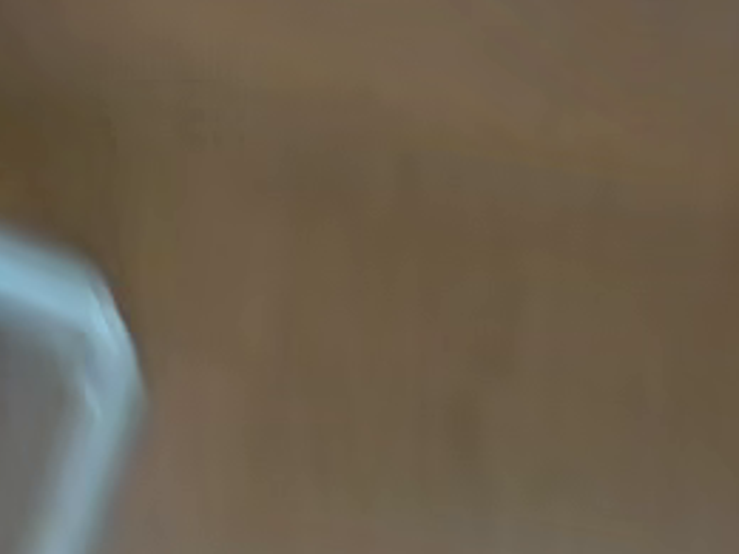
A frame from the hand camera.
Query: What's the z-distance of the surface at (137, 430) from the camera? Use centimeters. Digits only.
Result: 35.1
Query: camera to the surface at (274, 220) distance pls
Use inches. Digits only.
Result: 14.7
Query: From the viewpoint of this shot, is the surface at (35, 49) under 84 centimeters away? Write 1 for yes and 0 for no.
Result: 1
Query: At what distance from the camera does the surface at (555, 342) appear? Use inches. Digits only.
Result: 14.6
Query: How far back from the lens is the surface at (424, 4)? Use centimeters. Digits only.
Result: 39.7
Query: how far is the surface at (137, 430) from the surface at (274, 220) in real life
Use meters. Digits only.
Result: 0.100
